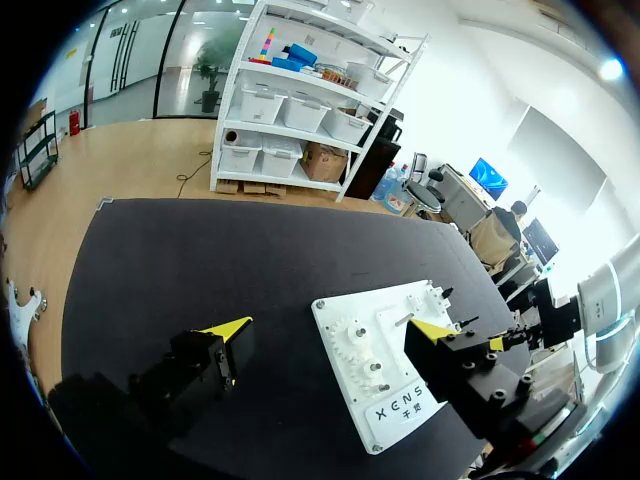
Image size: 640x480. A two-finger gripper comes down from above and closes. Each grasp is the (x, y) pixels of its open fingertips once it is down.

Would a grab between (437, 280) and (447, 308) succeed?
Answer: Yes

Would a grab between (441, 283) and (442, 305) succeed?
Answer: Yes

